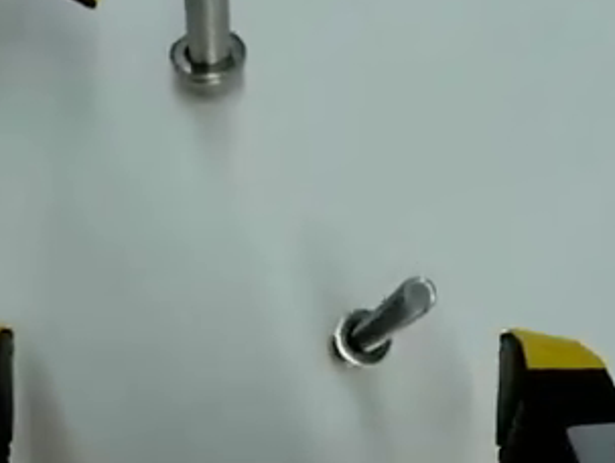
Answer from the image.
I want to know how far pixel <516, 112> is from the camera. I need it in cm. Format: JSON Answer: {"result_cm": 22.2}
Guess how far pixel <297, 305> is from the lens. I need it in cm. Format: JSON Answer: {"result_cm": 15.9}
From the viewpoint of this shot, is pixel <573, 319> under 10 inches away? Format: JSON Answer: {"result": true}
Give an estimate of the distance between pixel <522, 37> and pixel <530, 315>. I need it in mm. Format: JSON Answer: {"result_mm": 202}
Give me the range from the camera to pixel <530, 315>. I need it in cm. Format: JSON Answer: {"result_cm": 16.9}
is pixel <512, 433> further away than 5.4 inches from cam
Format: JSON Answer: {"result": false}
